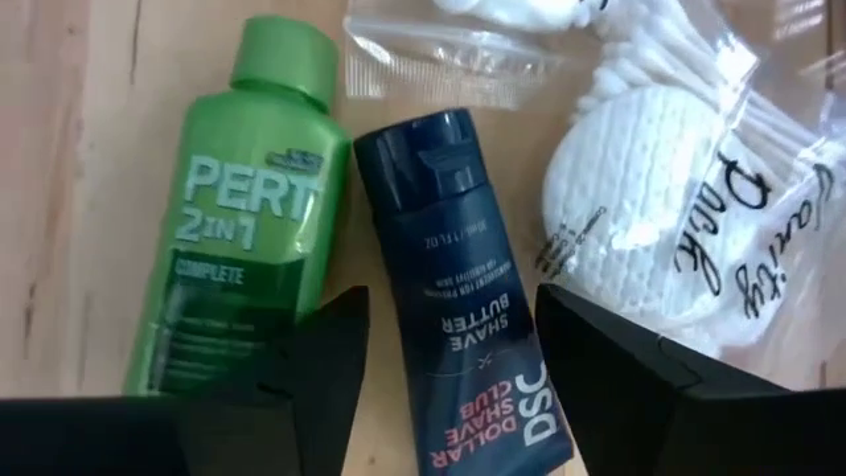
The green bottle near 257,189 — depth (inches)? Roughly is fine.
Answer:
3 inches
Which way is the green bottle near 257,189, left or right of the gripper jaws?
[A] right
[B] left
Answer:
B
